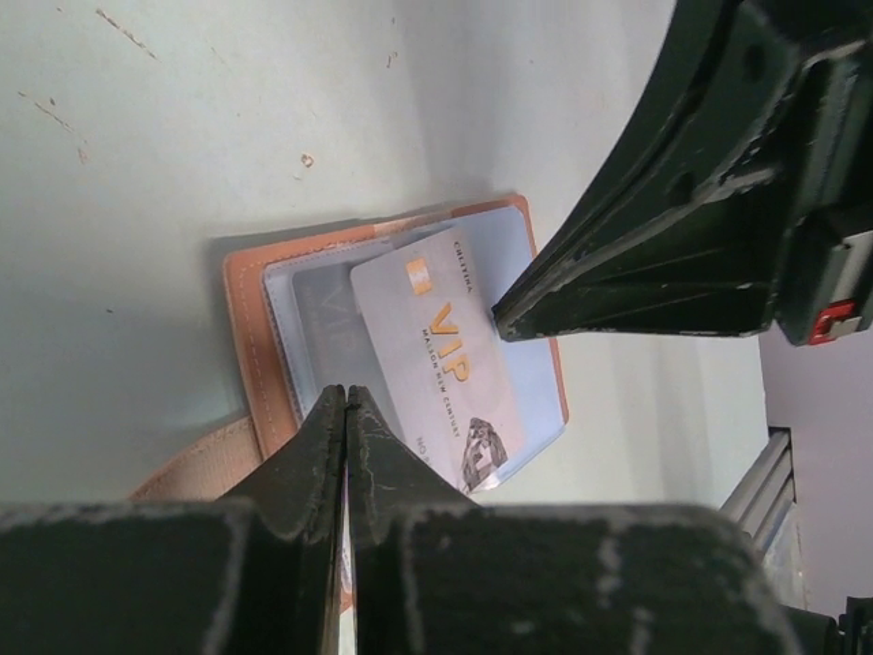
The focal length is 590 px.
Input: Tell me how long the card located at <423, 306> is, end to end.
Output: Approximately 8.7 cm.
